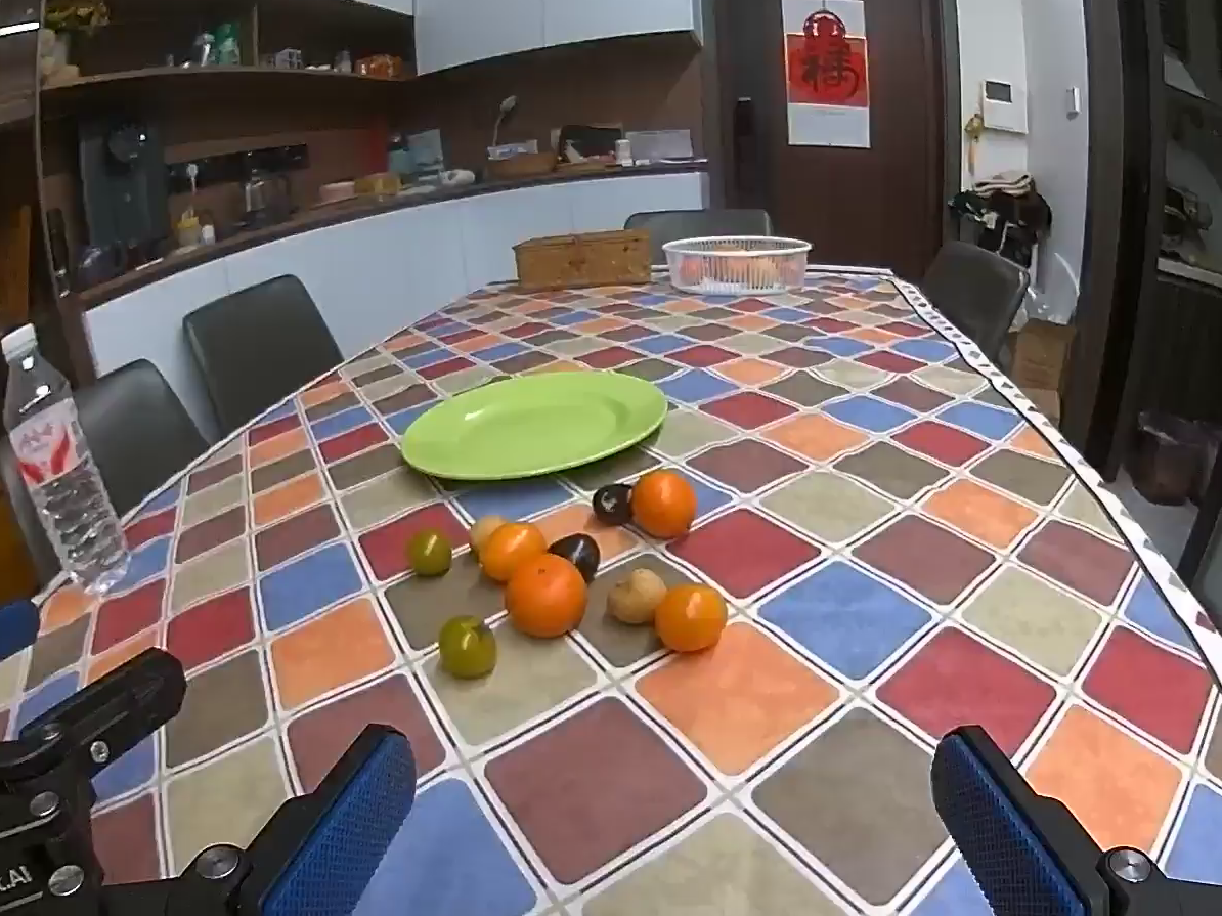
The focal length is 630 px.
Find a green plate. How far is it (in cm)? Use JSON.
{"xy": [554, 420], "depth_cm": 53.0}
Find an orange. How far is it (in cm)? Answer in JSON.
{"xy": [549, 591], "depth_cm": 29.1}
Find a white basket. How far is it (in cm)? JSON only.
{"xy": [702, 262], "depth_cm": 98.1}
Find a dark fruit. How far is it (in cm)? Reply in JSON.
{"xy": [576, 549], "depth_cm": 33.1}
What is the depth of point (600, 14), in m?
1.563
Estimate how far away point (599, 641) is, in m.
0.301
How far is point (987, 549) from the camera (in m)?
0.348
